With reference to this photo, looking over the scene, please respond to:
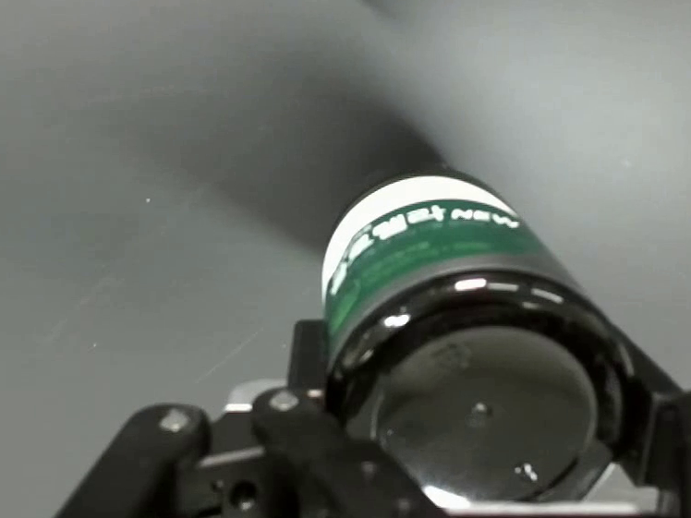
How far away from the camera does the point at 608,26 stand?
23.6 cm

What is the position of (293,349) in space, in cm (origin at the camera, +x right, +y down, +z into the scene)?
(-1.2, 2.0, 14.8)

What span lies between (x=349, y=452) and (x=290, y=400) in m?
0.024

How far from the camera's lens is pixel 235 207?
259 mm

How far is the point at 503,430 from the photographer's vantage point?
0.135 m

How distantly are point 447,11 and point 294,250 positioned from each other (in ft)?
0.337

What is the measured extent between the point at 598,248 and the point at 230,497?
0.660ft

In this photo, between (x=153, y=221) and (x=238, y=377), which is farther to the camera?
(x=238, y=377)

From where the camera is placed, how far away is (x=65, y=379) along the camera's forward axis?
0.289 metres

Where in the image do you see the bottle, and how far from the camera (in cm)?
(434, 234), 14.8 cm

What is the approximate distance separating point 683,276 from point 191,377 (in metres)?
0.207

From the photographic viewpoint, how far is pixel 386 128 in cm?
24.8

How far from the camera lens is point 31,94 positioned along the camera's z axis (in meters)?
0.240

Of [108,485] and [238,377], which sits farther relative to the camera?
[238,377]

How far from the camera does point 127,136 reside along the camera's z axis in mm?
247

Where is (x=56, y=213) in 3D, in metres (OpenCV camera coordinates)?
(-0.110, -0.017, 0.258)

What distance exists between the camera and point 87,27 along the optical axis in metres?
0.231

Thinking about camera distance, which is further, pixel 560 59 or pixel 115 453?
pixel 560 59
